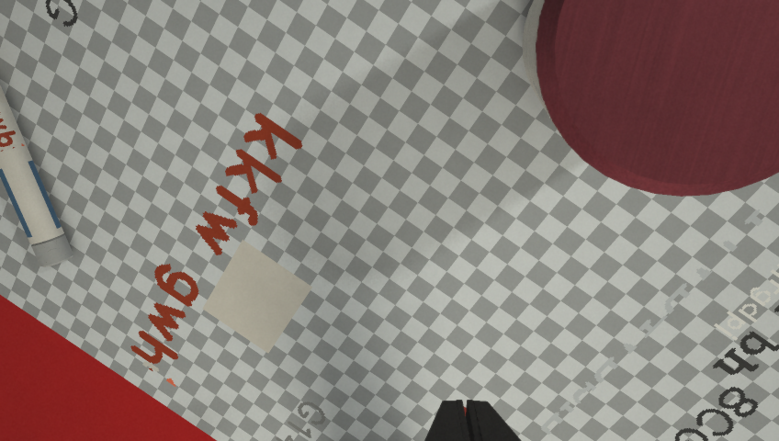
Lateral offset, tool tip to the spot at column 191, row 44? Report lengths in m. left: 0.113
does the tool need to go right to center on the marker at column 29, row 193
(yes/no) no
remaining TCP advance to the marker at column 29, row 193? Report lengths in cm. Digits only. 15.3
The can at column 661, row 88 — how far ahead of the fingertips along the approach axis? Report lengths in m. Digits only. 0.009
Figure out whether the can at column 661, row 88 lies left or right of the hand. right
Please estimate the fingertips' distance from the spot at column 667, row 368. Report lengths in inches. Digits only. 6.5
